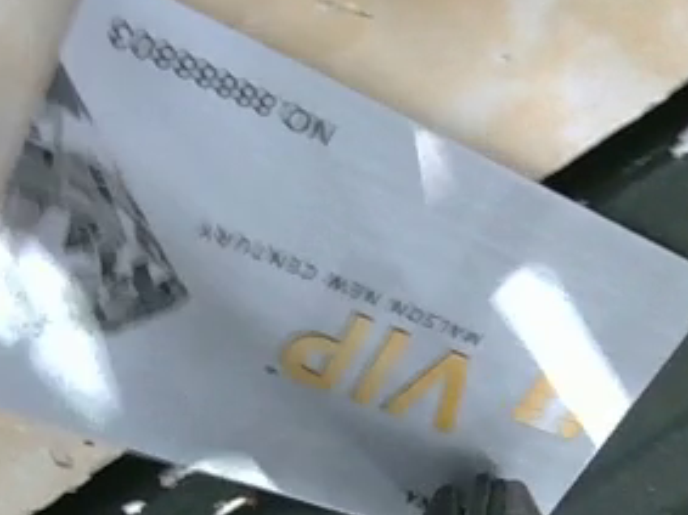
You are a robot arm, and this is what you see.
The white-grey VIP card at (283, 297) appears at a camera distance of 12.9 cm.
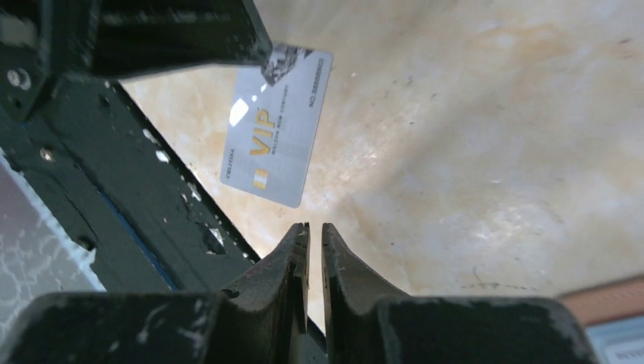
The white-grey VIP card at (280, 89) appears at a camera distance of 17.9 cm.
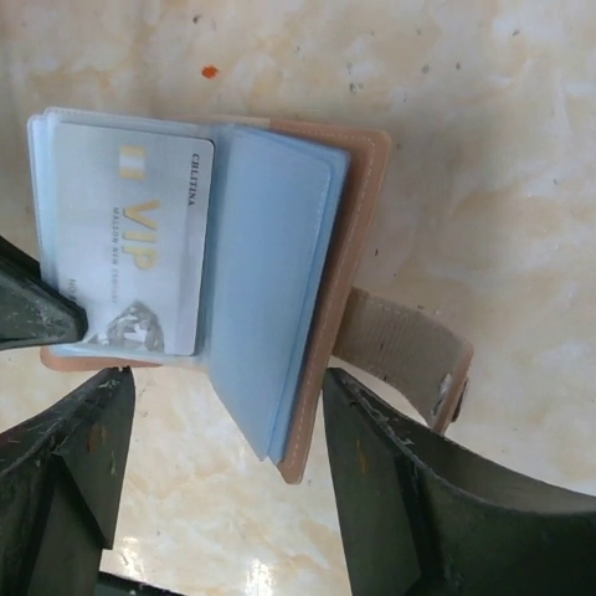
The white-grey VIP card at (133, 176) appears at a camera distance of 18.5 cm.
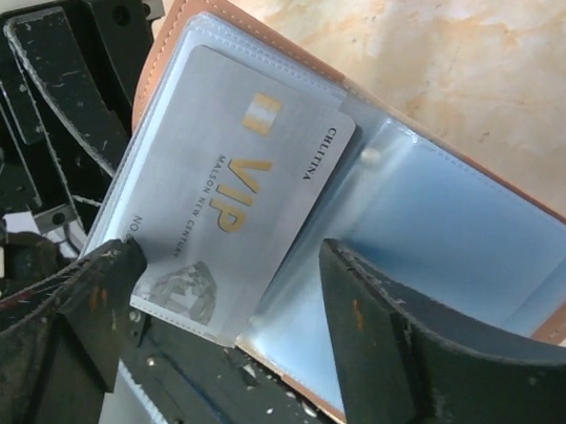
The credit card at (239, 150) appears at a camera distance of 13.3 cm.
